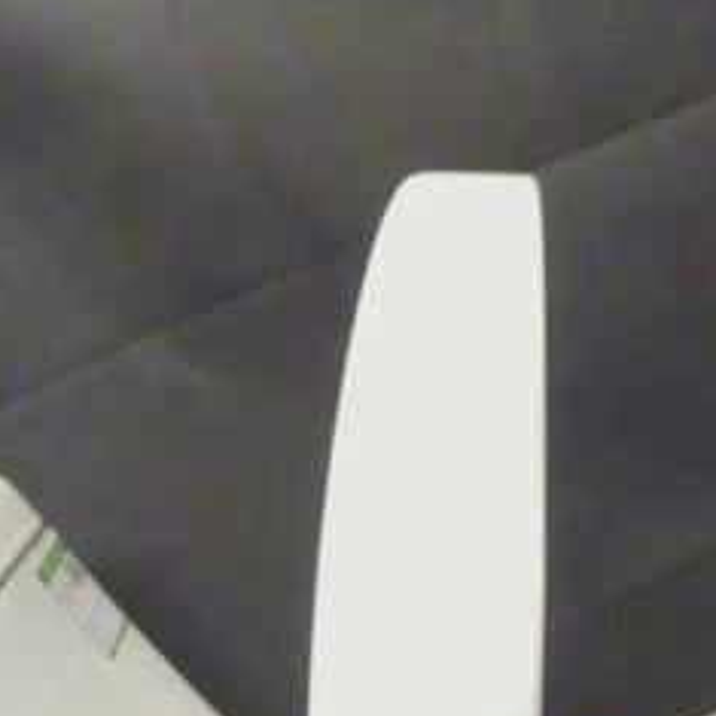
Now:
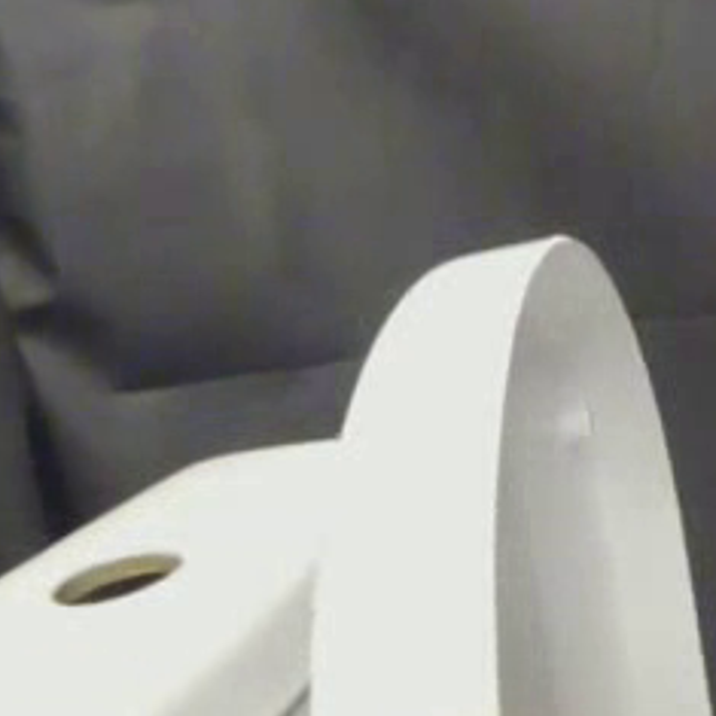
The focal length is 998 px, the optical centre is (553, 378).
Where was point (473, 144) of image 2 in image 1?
[39, 181]
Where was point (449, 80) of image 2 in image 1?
out of view
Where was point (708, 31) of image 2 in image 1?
[218, 3]
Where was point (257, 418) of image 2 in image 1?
out of view
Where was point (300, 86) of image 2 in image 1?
out of view
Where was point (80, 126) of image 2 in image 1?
out of view
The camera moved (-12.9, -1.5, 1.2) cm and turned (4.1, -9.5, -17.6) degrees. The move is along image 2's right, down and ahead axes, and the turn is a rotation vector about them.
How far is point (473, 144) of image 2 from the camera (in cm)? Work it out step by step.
Same point in image 1: (39, 181)
Lens distortion: too large to triangulate
Depth by eye ≈ 59.9 cm
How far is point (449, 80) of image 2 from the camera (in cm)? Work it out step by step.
Same point in image 1: out of view, so can't triangulate
Depth by eye ≈ 59.0 cm
